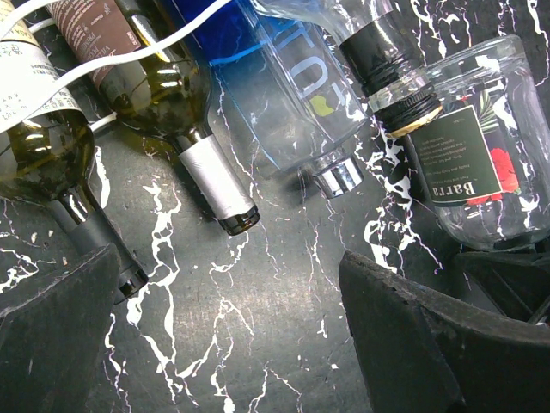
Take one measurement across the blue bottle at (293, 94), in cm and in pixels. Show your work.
Actual size: about 7.9 cm
Opposite edges: (247, 123), (339, 66)
Size in pixels = sqrt((339 - 247)^2 + (123 - 66)^2) = 108 px
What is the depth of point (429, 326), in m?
0.082
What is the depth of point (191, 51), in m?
0.239
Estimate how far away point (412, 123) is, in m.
0.172
